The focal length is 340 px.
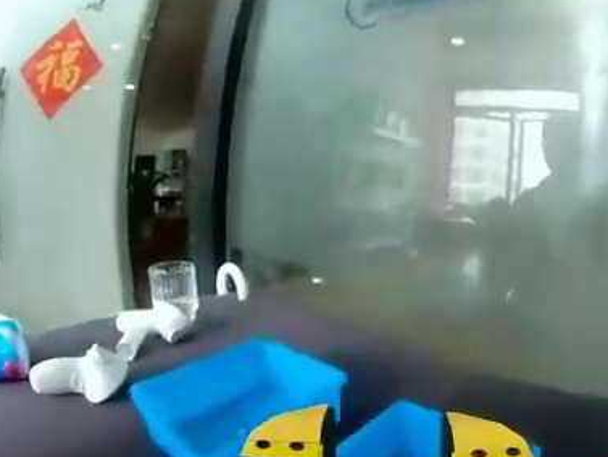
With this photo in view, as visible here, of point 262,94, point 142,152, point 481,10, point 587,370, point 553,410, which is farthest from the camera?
point 142,152

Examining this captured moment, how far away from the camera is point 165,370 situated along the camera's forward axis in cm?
36.8

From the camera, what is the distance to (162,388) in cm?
26.0

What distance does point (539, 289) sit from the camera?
0.326 m

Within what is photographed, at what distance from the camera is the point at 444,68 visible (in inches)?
15.43

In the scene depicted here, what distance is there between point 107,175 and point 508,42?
1.536m

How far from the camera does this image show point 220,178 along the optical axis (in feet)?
2.345

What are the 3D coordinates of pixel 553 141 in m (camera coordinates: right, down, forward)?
(0.274, -0.107, 0.302)

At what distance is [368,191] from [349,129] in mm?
103

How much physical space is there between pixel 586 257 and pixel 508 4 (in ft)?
1.120

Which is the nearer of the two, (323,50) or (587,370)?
(587,370)

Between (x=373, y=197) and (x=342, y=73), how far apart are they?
0.698ft

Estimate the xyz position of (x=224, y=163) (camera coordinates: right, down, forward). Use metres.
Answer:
(-0.174, -0.137, 0.715)

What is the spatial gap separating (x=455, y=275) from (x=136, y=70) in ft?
5.165

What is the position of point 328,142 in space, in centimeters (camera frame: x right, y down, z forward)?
(3.5, -13.7, 54.0)

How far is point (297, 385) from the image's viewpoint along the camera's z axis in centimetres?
30.9

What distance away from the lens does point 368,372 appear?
38.0 cm

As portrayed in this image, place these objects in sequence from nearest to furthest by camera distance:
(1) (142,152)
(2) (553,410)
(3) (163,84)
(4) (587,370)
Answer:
1. (2) (553,410)
2. (4) (587,370)
3. (3) (163,84)
4. (1) (142,152)

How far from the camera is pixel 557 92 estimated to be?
0.292 metres

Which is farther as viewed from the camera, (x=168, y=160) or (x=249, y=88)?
(x=168, y=160)

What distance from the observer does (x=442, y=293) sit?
419 millimetres

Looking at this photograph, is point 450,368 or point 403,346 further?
point 403,346

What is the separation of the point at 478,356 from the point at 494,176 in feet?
0.783
